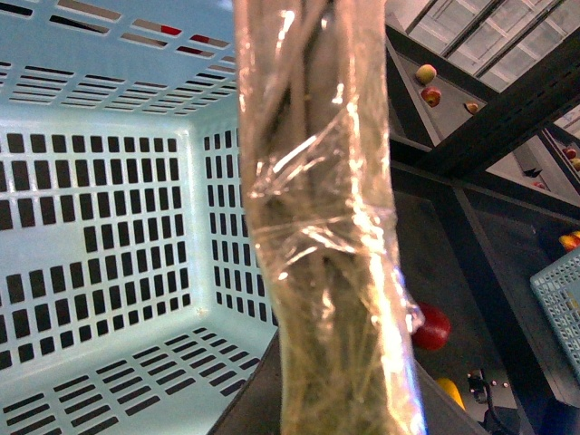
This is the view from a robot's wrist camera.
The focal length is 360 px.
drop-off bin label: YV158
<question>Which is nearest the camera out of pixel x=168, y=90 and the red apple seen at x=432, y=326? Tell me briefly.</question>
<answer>Going with pixel x=168, y=90.</answer>
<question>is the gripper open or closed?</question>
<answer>can't tell, jaws not clearly visible</answer>
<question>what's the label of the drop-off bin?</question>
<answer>The drop-off bin label is YV158.</answer>
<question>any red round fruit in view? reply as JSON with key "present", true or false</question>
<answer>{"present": true}</answer>
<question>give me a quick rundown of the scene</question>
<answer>A pale plastic crate with rows of slots fills the left side, and a brownish item in shiny clear plastic is up close in the middle. Red and yellow-orange fruit is scattered on the dark surfaces around it, and part of another slotted crate shows at the right edge.</answer>
